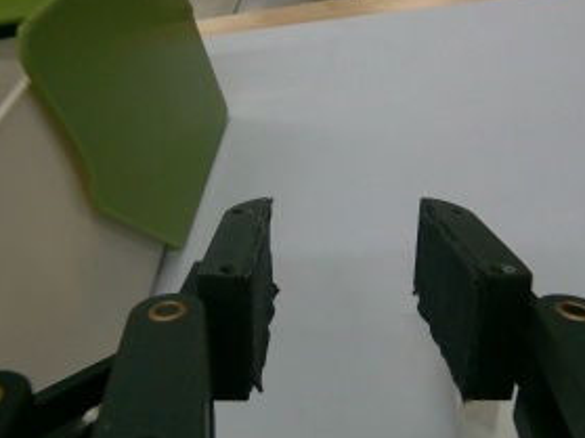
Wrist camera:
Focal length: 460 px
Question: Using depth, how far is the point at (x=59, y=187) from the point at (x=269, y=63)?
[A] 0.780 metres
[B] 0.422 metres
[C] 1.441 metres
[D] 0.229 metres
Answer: [D] 0.229 metres

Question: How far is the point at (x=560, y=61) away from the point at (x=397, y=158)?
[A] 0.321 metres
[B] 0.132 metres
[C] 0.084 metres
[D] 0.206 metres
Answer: [B] 0.132 metres

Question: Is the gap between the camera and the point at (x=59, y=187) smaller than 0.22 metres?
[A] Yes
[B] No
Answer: [A] Yes

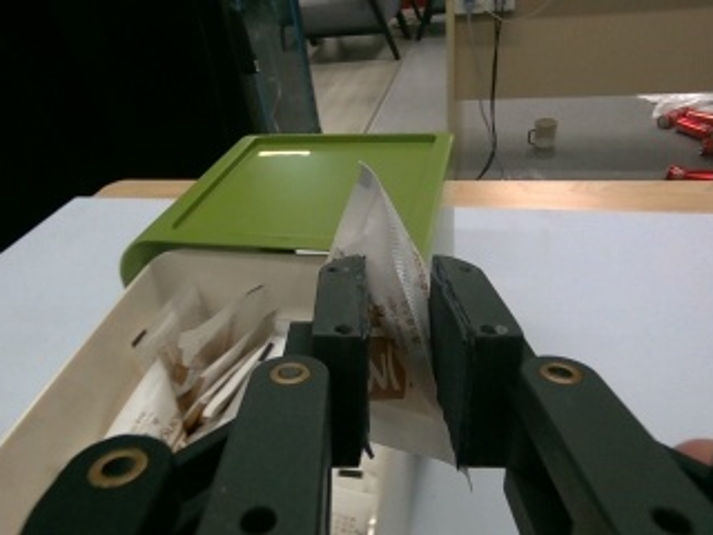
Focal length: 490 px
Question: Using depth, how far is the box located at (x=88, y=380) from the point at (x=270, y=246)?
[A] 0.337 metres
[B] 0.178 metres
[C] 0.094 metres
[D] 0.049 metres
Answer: [C] 0.094 metres

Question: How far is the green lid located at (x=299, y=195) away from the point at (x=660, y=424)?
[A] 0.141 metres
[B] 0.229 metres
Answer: [B] 0.229 metres

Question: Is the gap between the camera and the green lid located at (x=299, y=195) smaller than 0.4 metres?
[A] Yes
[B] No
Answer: [A] Yes

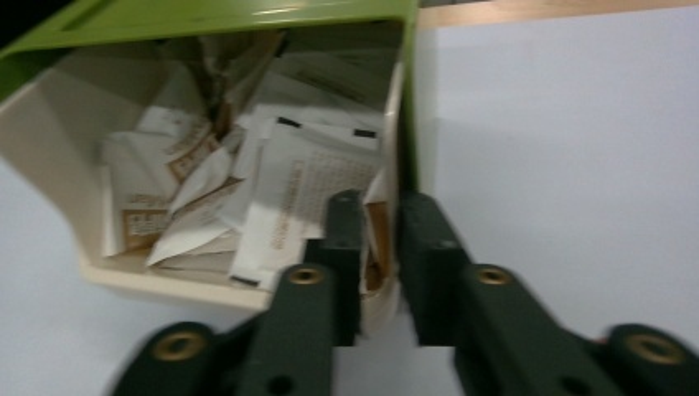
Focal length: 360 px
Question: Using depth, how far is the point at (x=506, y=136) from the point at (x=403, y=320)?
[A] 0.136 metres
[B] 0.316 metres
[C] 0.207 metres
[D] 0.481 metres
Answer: [A] 0.136 metres

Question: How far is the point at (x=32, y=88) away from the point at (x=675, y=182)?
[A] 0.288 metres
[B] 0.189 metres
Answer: [A] 0.288 metres

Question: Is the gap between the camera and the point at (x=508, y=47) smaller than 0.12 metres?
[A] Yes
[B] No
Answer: [B] No

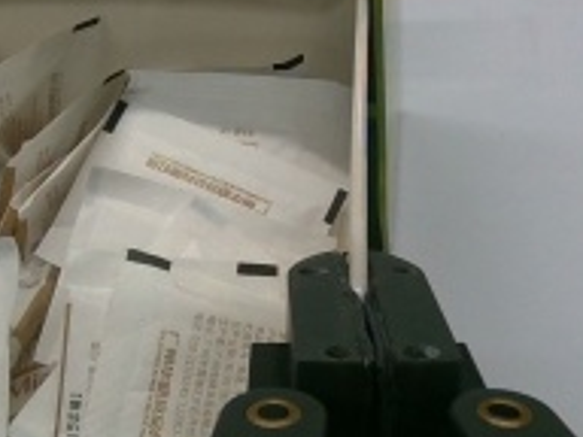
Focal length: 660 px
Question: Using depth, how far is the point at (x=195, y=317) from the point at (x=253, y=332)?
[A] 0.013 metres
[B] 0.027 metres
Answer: [A] 0.013 metres

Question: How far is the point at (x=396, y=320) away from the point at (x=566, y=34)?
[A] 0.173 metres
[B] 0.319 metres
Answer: [B] 0.319 metres

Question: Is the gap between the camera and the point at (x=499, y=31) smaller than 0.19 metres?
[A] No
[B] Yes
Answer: [A] No

